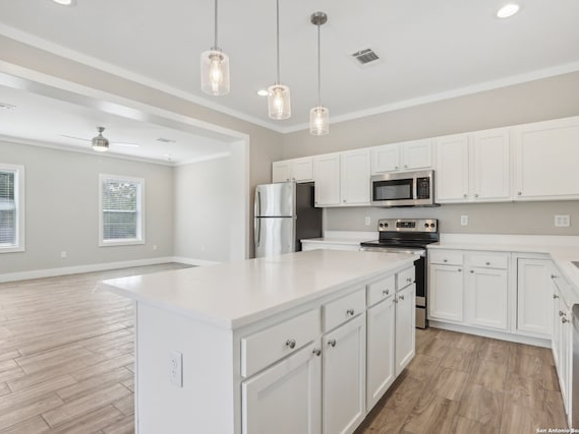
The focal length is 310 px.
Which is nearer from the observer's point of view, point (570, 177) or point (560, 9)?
point (560, 9)

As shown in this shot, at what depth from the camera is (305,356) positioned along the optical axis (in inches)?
50.7

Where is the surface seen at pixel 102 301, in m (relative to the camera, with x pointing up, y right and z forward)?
(-1.23, -2.71, 4.63)

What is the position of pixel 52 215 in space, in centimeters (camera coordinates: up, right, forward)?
(2, -484, 655)

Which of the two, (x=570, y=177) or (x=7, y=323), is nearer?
(x=570, y=177)

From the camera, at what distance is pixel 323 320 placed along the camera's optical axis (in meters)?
1.42

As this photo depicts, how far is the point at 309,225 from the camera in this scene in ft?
15.1

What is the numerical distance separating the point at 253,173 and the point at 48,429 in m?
3.66

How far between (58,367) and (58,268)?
196 inches

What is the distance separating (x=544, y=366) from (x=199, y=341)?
288 cm

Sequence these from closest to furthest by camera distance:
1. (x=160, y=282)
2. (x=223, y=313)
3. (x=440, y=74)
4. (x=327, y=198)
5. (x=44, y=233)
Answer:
(x=223, y=313), (x=160, y=282), (x=440, y=74), (x=327, y=198), (x=44, y=233)

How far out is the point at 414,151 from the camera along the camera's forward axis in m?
3.75

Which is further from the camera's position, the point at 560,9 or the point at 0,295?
the point at 0,295

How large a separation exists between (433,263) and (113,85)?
3.82 meters

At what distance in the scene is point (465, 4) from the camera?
7.47ft

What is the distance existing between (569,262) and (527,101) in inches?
84.3

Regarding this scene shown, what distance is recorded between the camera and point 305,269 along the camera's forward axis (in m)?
1.86

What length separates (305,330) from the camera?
1.29m

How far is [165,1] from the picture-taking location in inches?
90.9

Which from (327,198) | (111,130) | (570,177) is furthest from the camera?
(111,130)

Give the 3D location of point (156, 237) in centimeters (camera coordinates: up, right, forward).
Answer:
(-54, -349, 834)

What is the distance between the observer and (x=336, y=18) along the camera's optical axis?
2.47 metres

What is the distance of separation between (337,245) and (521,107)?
2578 millimetres
